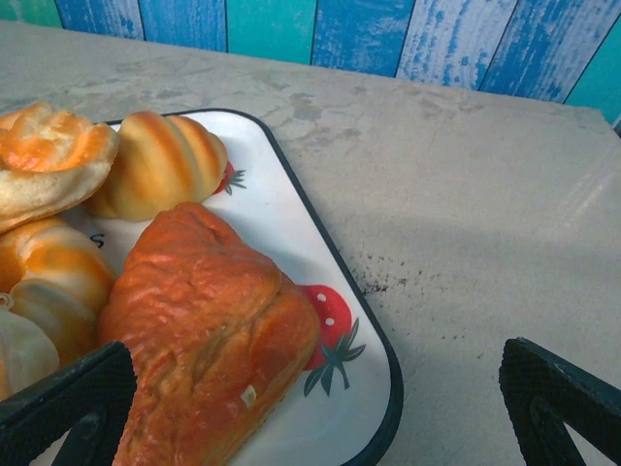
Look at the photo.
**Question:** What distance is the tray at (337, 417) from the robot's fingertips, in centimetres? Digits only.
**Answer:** 8.6

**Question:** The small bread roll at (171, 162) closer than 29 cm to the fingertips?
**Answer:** yes

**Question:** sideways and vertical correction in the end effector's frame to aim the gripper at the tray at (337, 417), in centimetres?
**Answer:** 1.0 right, 7.6 down

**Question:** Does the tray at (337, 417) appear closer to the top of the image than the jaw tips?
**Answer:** no

